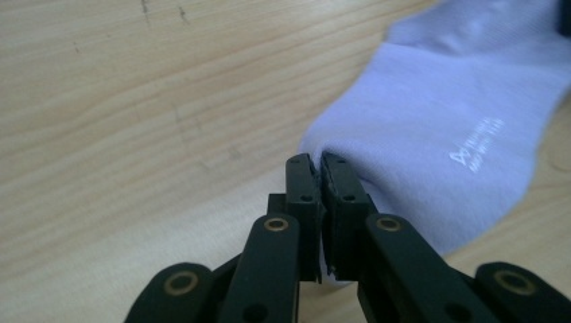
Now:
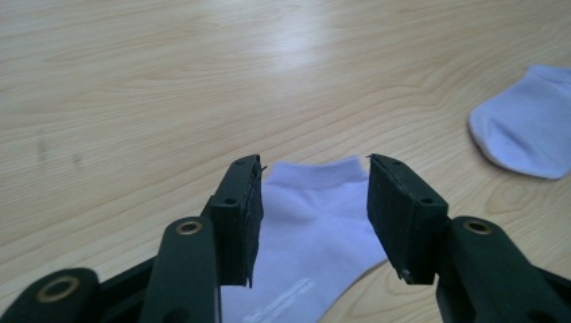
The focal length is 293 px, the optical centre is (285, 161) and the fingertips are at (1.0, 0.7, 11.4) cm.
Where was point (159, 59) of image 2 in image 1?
out of view
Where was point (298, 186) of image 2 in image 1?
[426, 38]
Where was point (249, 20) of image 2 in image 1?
out of view
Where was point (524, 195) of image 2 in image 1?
out of view
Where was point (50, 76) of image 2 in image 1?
out of view
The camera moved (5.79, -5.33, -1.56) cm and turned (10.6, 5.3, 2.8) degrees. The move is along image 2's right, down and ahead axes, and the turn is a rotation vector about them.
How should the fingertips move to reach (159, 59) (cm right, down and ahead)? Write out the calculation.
Match in image 1: out of view, so can't triangulate
Depth ~ 26.3 cm
Right of the camera = (x - centre x) * depth / focal length = (159 - 285) * 26.3 / 293 = -11.3 cm
Down from the camera = (y - centre y) * depth / focal length = (59 - 161) * 26.3 / 293 = -9.2 cm
From the fingertips = (right, down, depth) - fingertips = (-11.3, -9.2, 26.3) - (1.0, 0.7, 11.4) = (-12.3, -9.9, 14.9) cm
Would the fingertips close on that exact spot? no
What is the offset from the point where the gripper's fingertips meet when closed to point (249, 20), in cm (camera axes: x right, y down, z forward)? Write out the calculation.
Match in image 1: out of view, so can't triangulate
Depth ~ 30.6 cm
Right of the camera = (x - centre x) * depth / focal length = (249 - 285) * 30.6 / 293 = -3.8 cm
Down from the camera = (y - centre y) * depth / focal length = (20 - 161) * 30.6 / 293 = -14.7 cm
From the fingertips = (right, down, depth) - fingertips = (-3.8, -14.7, 30.6) - (1.0, 0.7, 11.4) = (-4.8, -15.4, 19.2) cm
Would the fingertips close on that exact spot? no
